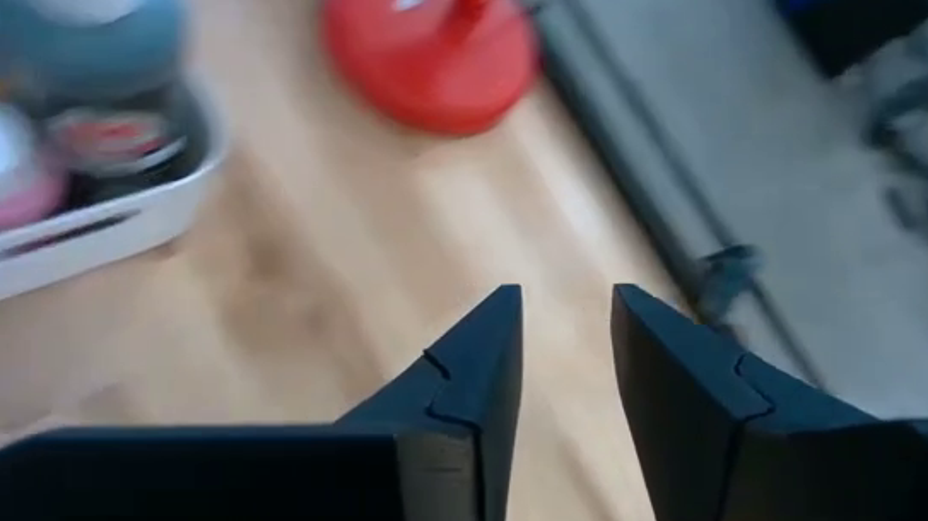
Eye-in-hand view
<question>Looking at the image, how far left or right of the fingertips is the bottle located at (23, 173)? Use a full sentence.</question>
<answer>Laterally, the bottle located at (23, 173) lies away from the gripper tips by 17.1 centimeters left.</answer>
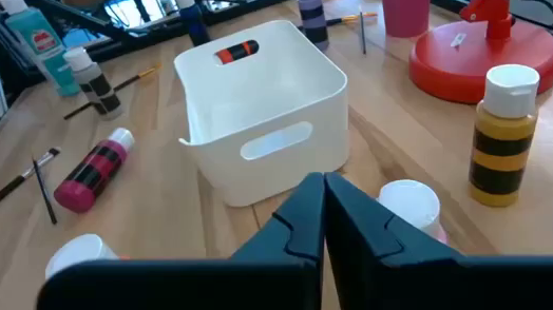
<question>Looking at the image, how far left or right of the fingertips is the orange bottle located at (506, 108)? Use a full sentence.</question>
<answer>Laterally, the orange bottle located at (506, 108) lies away from the gripper tips by 11.0 centimeters right.</answer>
